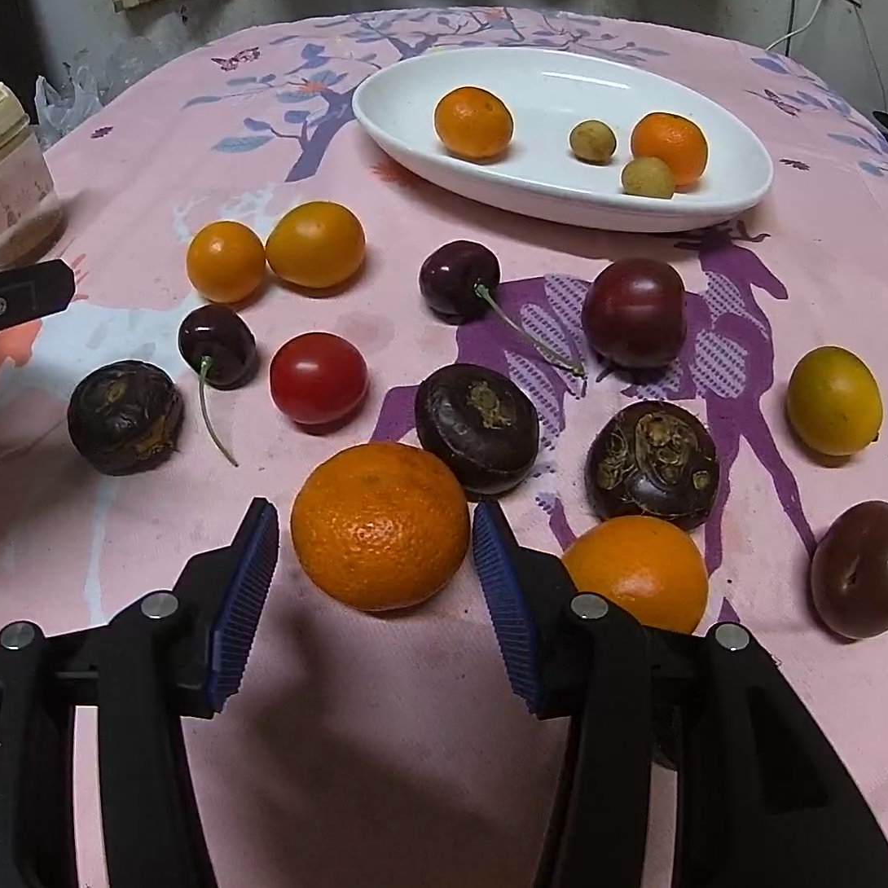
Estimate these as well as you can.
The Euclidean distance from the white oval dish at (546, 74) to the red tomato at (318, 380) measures 32.7 cm.
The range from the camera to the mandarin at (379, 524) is 10.6 cm.
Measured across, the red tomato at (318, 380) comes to 3.2 cm.
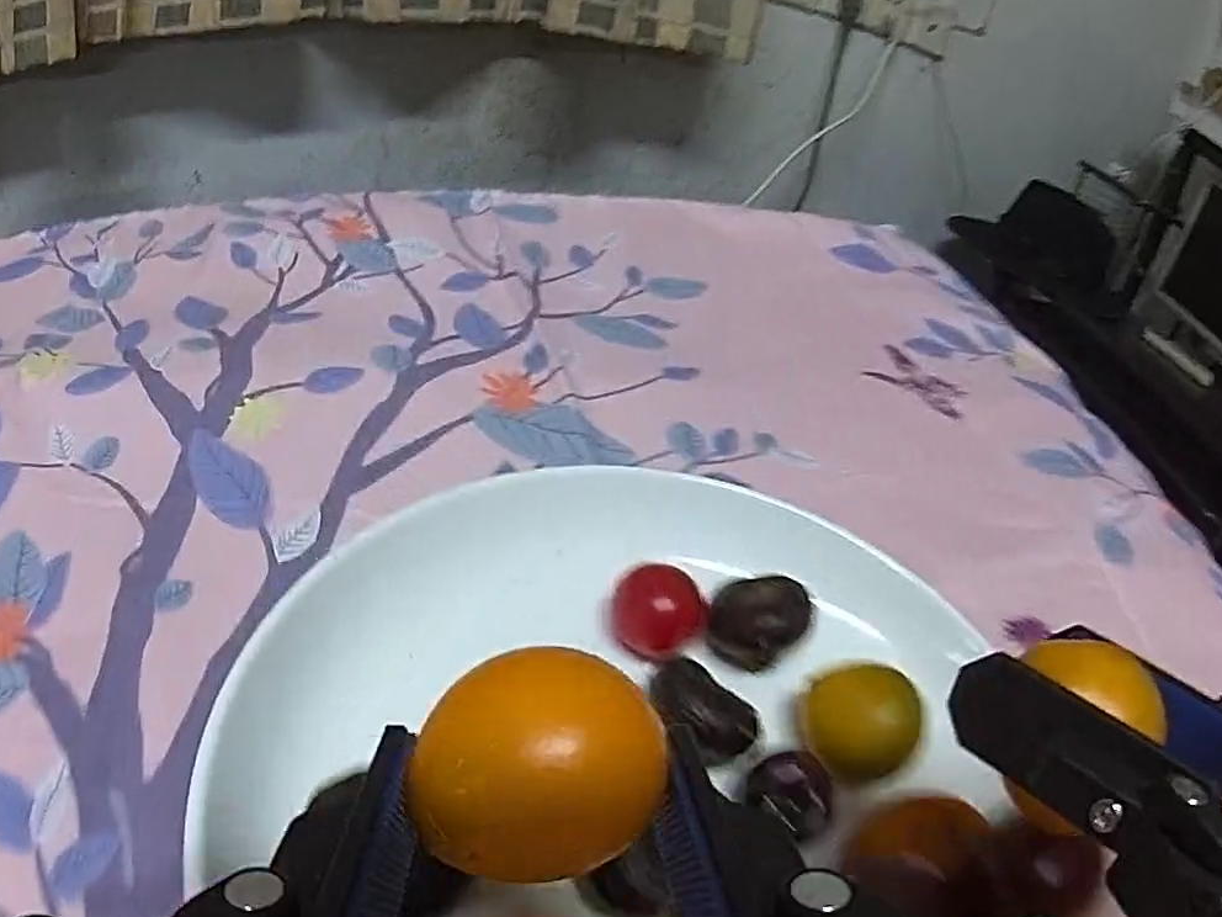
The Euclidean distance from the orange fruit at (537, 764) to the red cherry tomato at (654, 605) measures 13.5 cm.
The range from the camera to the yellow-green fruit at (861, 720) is 19.7 cm.
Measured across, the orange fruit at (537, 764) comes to 3.5 cm.
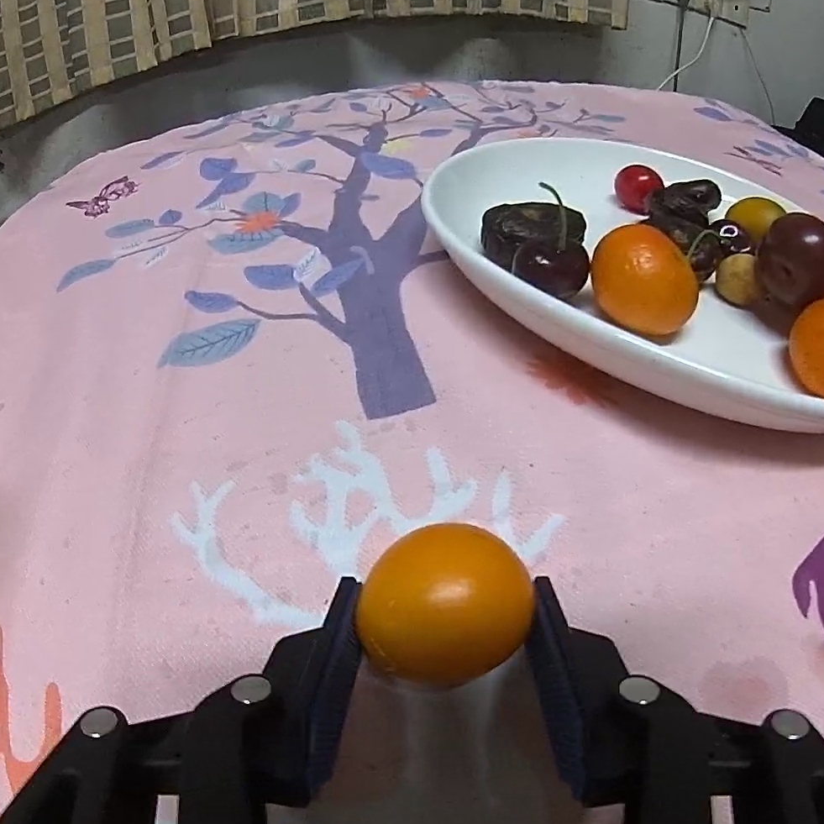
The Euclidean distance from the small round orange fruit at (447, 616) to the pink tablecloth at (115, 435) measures 13.6 cm.
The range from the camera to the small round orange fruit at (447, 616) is 9.5 cm.
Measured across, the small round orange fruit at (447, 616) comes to 3.5 cm.
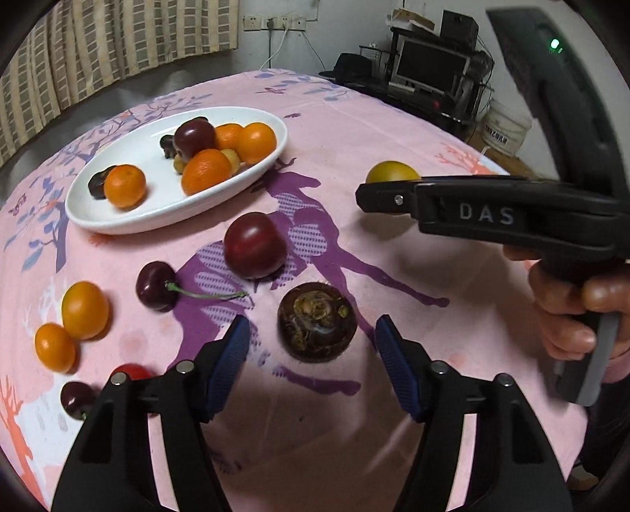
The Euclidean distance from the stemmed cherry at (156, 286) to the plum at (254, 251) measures 6.2 cm.
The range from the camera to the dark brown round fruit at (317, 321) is 11.3 cm.
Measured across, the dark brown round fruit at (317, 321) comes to 3.9 cm.
